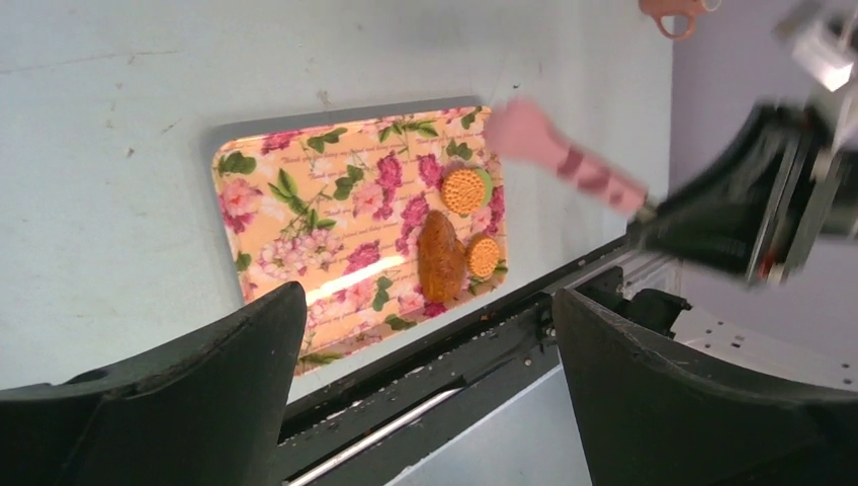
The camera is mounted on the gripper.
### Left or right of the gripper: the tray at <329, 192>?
Left

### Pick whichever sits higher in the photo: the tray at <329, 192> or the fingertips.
The tray at <329, 192>

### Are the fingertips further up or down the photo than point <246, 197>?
Down

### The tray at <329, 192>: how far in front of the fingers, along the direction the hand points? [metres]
Roughly 0.202 metres

